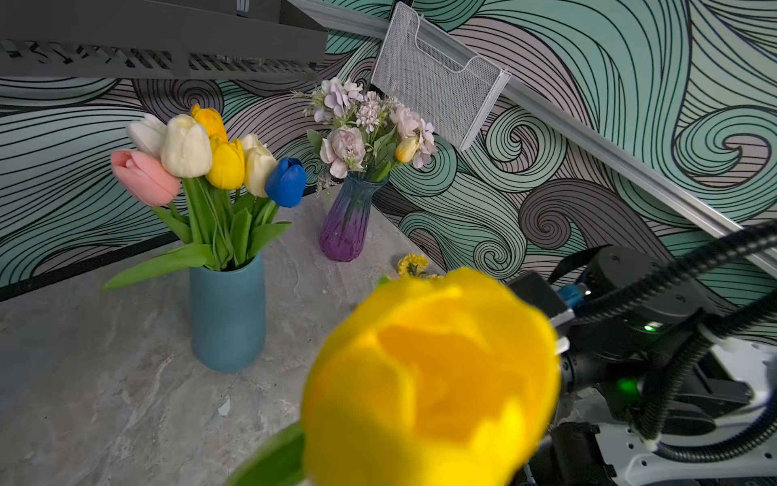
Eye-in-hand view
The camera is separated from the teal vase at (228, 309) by 0.32 meters.
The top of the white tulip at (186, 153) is 0.36 meters above the work surface.
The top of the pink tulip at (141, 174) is 0.33 meters above the work surface.
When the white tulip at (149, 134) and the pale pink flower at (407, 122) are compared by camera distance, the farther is the pale pink flower.
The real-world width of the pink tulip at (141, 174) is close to 0.03 meters.
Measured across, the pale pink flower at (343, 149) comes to 0.06 meters.
